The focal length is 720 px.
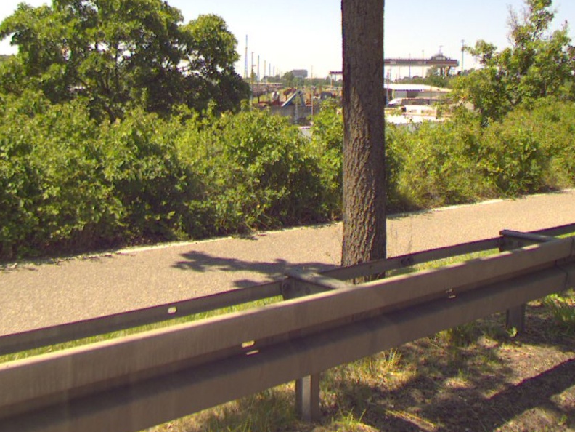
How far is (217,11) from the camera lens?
1547 centimetres

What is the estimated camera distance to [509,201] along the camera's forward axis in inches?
462

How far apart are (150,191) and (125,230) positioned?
94 centimetres

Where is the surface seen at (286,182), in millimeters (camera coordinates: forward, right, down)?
(8901, -27, -399)

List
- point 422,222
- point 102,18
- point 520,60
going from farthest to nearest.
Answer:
point 520,60 > point 102,18 > point 422,222

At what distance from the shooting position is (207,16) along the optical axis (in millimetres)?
14404

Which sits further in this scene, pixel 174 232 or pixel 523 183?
pixel 523 183

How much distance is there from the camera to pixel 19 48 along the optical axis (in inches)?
499

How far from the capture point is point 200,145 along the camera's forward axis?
8.44 m

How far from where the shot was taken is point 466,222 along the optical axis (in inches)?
369

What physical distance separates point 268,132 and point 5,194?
445cm

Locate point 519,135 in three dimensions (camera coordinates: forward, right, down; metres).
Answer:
(13.44, 4.13, -1.41)

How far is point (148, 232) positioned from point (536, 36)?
1798cm

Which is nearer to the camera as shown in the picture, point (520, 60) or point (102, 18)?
point (102, 18)

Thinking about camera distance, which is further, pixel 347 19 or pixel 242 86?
pixel 242 86

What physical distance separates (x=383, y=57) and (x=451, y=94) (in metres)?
18.3

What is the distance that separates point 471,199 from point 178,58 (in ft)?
22.8

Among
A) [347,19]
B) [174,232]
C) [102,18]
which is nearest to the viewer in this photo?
[347,19]

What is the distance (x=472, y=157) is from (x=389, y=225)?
431cm

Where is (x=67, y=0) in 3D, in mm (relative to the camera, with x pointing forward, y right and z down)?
(13678, -4403, -4113)

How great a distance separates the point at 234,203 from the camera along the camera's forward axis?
7.58m

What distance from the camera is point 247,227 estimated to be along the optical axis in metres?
7.90

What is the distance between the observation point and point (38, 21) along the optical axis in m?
12.8
